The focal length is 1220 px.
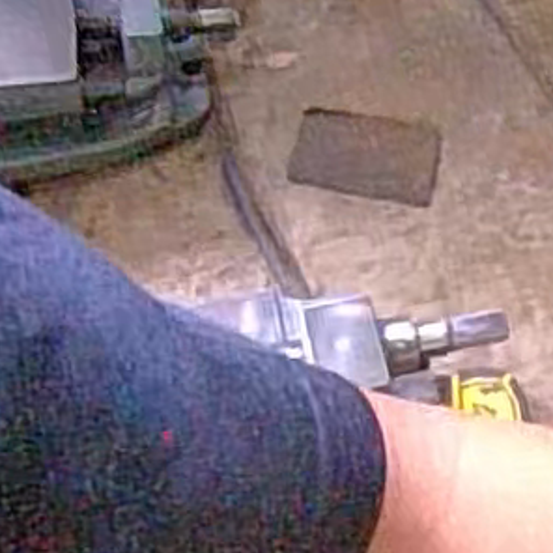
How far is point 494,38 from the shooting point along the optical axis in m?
1.059

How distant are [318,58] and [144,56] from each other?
0.177 m

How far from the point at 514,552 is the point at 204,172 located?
726 mm

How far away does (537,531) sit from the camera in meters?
0.326

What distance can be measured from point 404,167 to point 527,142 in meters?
0.109

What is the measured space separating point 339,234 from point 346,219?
0.016 metres

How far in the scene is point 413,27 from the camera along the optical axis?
1054 mm

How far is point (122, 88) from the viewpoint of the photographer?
3.086ft

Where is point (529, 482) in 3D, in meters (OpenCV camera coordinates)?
(0.069, 0.056, 0.335)

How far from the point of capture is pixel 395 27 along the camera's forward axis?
1.056 metres

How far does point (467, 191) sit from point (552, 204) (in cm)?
7.0

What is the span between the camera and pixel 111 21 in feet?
3.002

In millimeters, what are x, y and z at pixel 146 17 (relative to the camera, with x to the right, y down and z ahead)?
(-98, -196, 917)

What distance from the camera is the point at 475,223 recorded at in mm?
986

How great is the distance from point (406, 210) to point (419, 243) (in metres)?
0.032

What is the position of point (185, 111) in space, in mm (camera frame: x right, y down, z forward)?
(-72, -131, 964)

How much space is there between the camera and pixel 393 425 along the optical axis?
1.098 feet

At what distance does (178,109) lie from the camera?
95.8cm
